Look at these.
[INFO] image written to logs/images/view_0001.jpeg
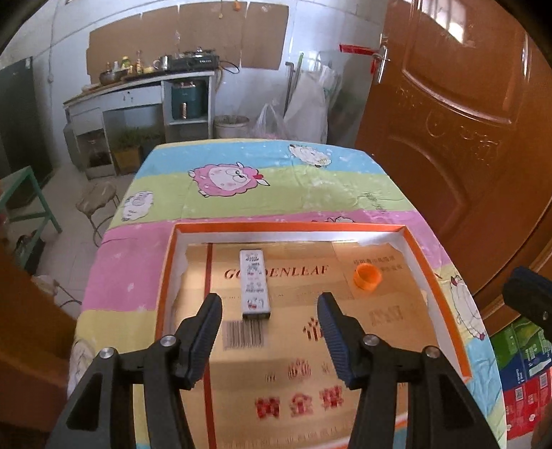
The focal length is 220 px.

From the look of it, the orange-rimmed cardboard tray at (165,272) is 181 millimetres from the camera.
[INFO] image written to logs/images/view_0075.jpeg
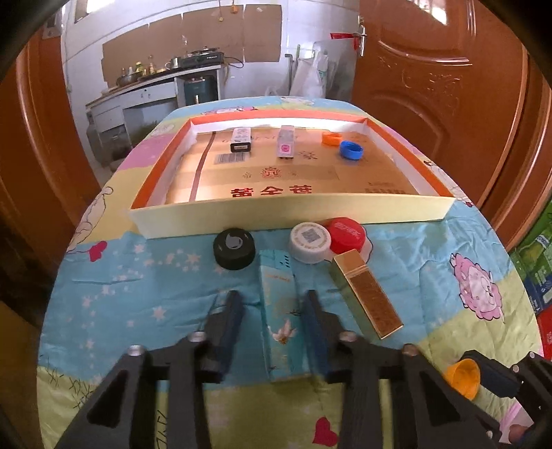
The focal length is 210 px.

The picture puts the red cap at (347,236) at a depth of 147 millimetres.
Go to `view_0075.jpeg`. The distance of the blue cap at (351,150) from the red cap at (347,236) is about 160 millimetres.
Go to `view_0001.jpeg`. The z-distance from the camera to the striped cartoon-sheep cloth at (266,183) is 356 millimetres.
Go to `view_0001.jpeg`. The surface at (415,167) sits 631 millimetres from the camera.
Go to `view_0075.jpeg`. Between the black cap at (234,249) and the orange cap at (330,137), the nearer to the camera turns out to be the black cap.
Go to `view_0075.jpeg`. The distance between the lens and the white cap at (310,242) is 143 millimetres.
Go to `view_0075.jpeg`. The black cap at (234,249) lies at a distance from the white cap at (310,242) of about 51 millimetres.
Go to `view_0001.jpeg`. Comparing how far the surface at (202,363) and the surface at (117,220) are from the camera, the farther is the surface at (117,220).
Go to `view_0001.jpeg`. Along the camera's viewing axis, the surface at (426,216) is 598 millimetres out.
